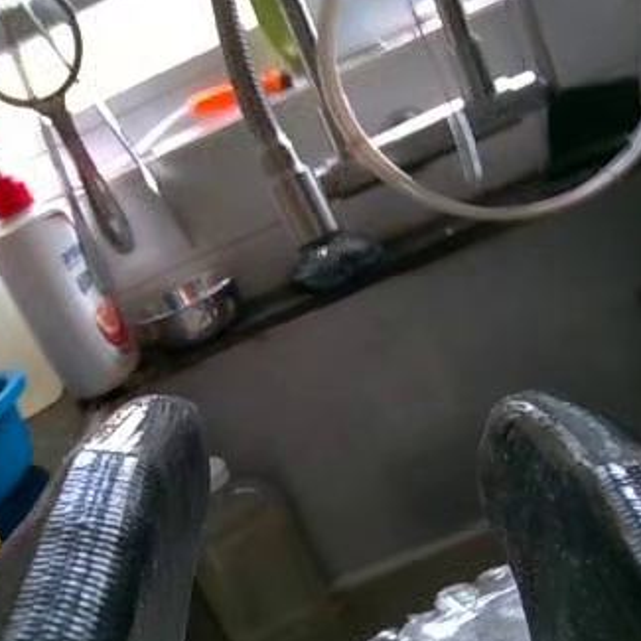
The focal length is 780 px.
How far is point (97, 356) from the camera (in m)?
0.546
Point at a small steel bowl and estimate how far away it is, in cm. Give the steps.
Location: (196, 310)
Opposite edges: (138, 339), (237, 290)
Span in pixels = sqrt((237 - 138)**2 + (339 - 290)**2) = 110 px
Physical span ~ 8.2 cm
Depth = focal length * physical span / span in pixels = 780 * 8.2 / 110 = 58.1 cm
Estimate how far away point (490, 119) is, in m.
0.525
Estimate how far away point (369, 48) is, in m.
0.571
